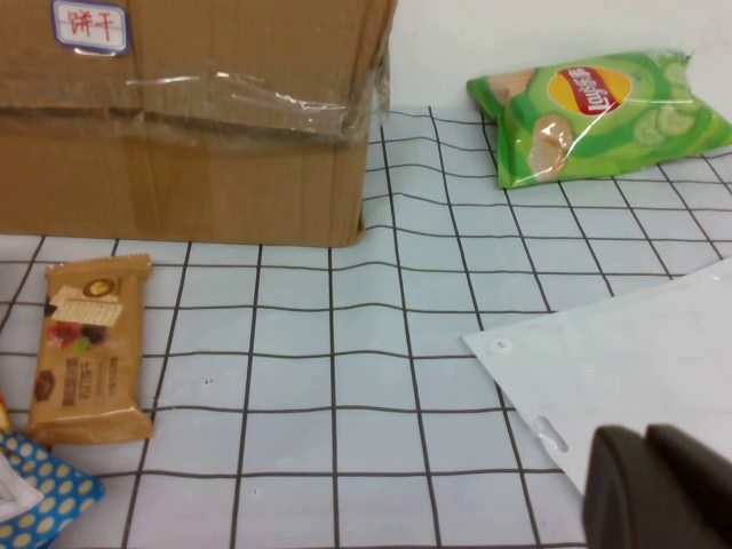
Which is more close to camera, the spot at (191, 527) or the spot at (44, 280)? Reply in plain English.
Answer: The spot at (191, 527) sits closer.
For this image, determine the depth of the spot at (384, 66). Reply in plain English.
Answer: Approximately 15.6 inches.
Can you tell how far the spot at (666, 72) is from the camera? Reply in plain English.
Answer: Estimated at 22.2 inches.
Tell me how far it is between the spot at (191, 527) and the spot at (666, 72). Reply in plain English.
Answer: Estimated: 19.4 inches.
